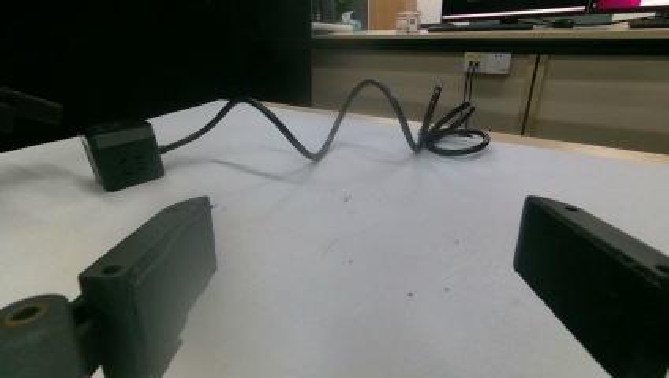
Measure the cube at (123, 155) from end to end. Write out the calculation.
Physical size ~ 6.3 cm
Edge pixels: (113, 122), (132, 184)
Size in the image = sqrt((132 - 113)**2 + (184 - 122)**2) = 65 px
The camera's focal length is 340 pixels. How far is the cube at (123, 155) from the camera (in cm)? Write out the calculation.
Depth = focal length * physical size / size in the image = 340 * 6.3 / 65 = 33.0 cm
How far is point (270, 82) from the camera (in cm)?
130.2
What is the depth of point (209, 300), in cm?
20.2
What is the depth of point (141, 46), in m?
0.935
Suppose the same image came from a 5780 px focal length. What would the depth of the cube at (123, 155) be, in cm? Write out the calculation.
Depth = focal length * physical size / size in the image = 5780 * 6.3 / 65 = 560.2 cm
